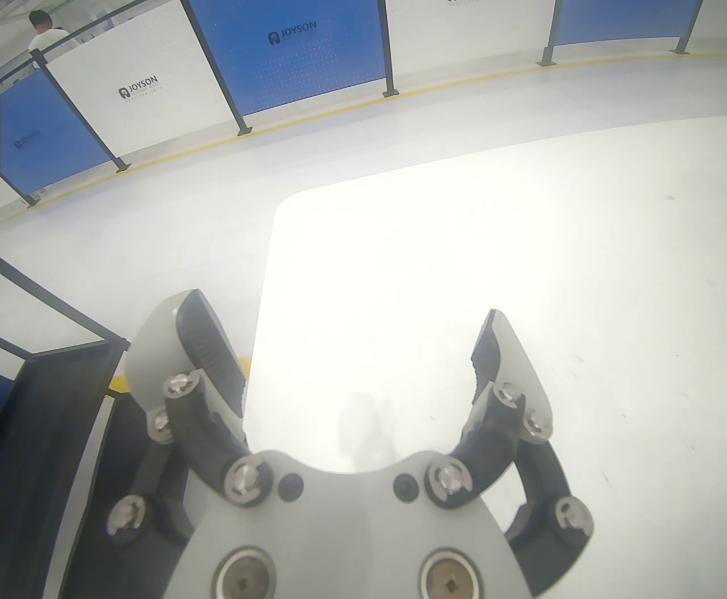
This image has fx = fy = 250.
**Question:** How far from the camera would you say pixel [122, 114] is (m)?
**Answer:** Maybe 2.271 m.

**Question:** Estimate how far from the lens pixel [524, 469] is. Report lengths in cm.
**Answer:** Looks like 7.9 cm.

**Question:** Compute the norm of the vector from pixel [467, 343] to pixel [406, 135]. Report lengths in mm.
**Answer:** ~1972 mm

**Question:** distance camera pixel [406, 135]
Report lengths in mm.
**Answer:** Roughly 1792 mm.

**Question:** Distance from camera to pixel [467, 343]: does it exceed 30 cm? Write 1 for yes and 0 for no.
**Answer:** 0

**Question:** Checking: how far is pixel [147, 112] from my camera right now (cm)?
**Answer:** It's about 225.7 cm away.

